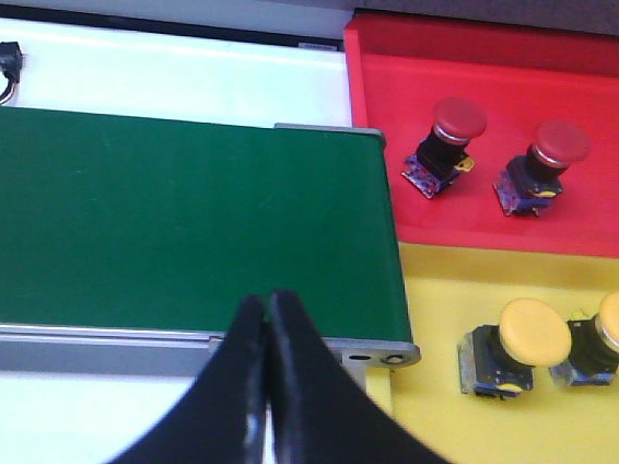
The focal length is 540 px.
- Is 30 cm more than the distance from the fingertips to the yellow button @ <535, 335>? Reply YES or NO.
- YES
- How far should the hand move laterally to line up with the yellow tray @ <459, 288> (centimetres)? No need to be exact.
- Right by 13 cm
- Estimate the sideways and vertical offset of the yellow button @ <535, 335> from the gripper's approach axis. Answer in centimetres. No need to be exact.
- Right by 14 cm and down by 10 cm
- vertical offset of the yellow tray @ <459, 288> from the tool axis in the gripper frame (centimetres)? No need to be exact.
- Down by 13 cm
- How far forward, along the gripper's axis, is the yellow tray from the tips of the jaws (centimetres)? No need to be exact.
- 24 cm
